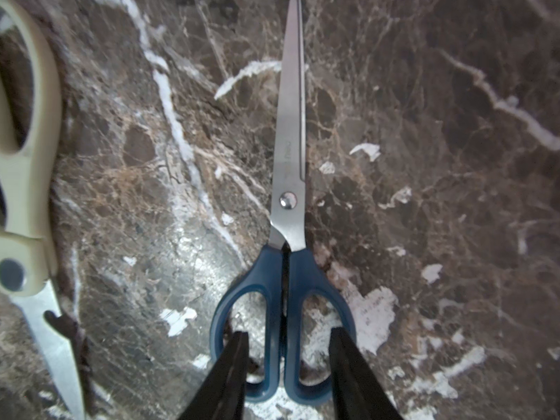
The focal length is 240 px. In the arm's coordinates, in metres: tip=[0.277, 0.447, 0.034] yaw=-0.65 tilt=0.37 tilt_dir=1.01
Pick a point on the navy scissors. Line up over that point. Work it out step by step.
Navy scissors: pixel (288, 203)
Where the gripper would land: (296, 326)
Offset right in the image ≈ -0.005 m
Offset up in the image ≈ 0.053 m
Image right, in the arm's axes = (cos(yaw), sin(yaw)) = (cos(-0.65), sin(-0.65)) = (0.796, -0.605)
Image up, in the arm's axes = (-sin(yaw), cos(yaw)) = (0.605, 0.796)
Move = offset right * image right + offset up * image up = -0.005 * (0.796, -0.605) + 0.053 * (0.605, 0.796) = (0.028, 0.045) m
Target = tip + move = (0.277, 0.447) + (0.028, 0.045) = (0.305, 0.492) m
Distance to move = sqrt(0.028^2 + 0.045^2) = 0.053 m
Lined up already (within 0.02 m)? 0.053 >= 0.02, so no
